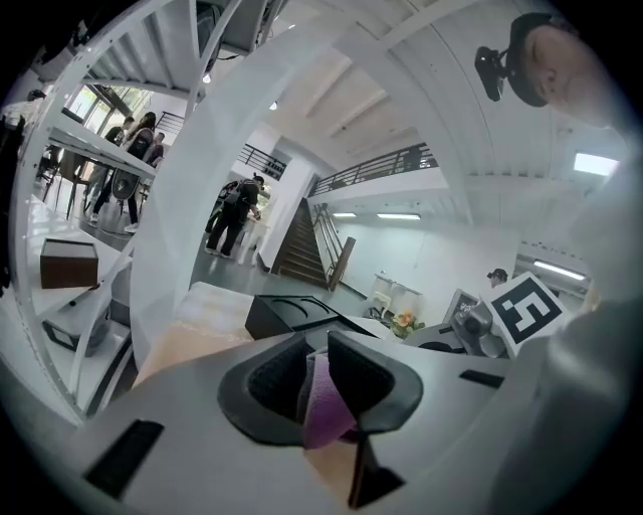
Point (263, 142) is farther from the camera than the box at pixel (291, 313) by 4302 millimeters.
Relative to the camera, point (428, 332) sits at a depth of 137 millimeters.
Point (394, 222) appears at a camera distance of 3697 millimeters.
The distance between the camera and point (262, 371) comes out to 63 millimeters.
